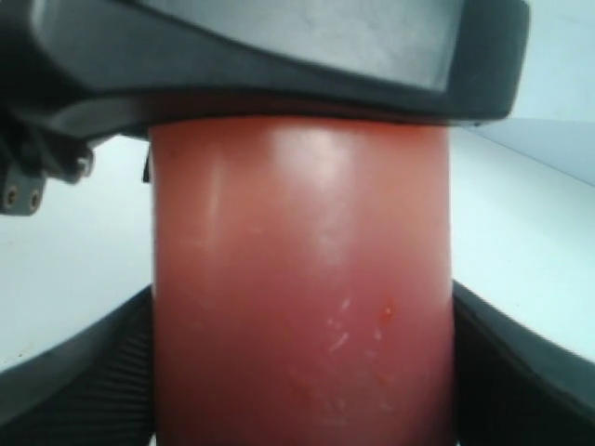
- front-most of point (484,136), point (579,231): point (579,231)
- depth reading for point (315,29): 7 cm
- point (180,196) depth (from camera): 9 cm
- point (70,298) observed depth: 46 cm
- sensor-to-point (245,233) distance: 8 cm
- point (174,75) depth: 6 cm
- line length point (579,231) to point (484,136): 21 cm
